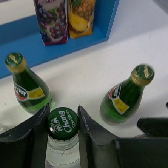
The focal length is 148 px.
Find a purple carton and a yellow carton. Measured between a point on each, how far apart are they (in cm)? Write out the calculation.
Purple carton: pixel (51, 20), depth ≈ 35.6 cm
Yellow carton: pixel (81, 16), depth ≈ 38.4 cm
Difference in the image plane ≈ 7.8 cm
Depth difference = 38.4 - 35.6 = 2.8 cm
Distance = sqrt(difference in the image plane^2 + depth difference^2) = sqrt(7.8^2 + 2.8^2) = 8.3 cm
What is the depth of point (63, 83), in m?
0.401
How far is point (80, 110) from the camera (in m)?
0.137
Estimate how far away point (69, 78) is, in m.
0.407
